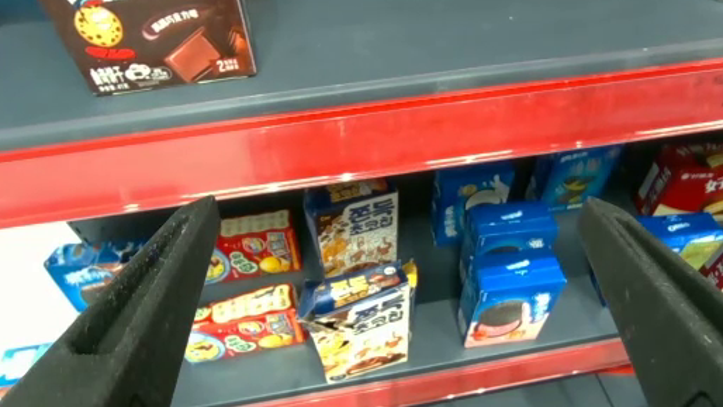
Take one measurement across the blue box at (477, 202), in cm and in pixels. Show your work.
Physical size ≈ 9.6 cm
Endpoints: (432, 209), (506, 198)
Size in the image = √((506 - 432)² + (209 - 198)²) = 75 px
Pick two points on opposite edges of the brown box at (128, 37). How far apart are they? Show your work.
Physical size ≈ 8.6 cm
Endpoints: (61, 37), (246, 37)
Size in the image = 246 - 61 = 185 px
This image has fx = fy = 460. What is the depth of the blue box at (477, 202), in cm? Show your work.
Distance from the camera = focal length × physical size / size in the image = 460 × 9.6 / 75 = 58.9 cm
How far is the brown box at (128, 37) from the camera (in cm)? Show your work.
Distance from the camera = focal length × physical size / size in the image = 460 × 8.6 / 185 = 21.4 cm
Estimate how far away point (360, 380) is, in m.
0.531
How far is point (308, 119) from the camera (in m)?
0.227
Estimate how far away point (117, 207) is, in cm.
23.7
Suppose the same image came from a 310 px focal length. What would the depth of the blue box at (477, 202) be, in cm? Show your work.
Distance from the camera = focal length × physical size / size in the image = 310 × 9.6 / 75 = 39.7 cm
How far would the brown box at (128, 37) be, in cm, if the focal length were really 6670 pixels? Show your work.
Distance from the camera = focal length × physical size / size in the image = 6670 × 8.6 / 185 = 310.1 cm
